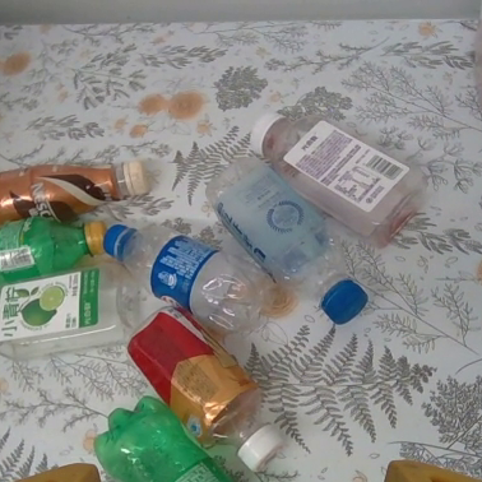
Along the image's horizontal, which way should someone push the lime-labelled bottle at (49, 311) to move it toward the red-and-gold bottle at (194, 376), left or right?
right
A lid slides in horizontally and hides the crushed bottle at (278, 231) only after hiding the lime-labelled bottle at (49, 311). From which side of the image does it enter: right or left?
left
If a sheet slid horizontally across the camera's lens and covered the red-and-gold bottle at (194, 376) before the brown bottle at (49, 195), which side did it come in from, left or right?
right
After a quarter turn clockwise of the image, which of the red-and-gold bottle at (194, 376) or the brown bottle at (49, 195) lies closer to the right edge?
the brown bottle
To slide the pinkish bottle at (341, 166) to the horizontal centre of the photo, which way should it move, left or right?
left
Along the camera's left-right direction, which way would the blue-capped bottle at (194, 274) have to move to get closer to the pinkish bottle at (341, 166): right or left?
right
